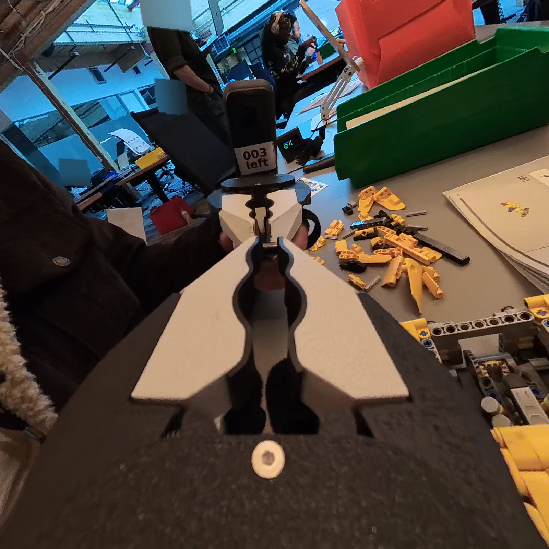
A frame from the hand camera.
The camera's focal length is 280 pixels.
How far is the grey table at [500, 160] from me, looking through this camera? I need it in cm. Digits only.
36.2
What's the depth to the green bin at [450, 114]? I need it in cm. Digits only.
37.6
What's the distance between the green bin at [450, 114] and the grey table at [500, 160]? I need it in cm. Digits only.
9.1
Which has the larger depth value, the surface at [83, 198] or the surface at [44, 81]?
surface at [44, 81]
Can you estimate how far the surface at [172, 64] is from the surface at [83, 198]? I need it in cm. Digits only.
237.4
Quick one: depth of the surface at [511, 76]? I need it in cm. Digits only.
33.6
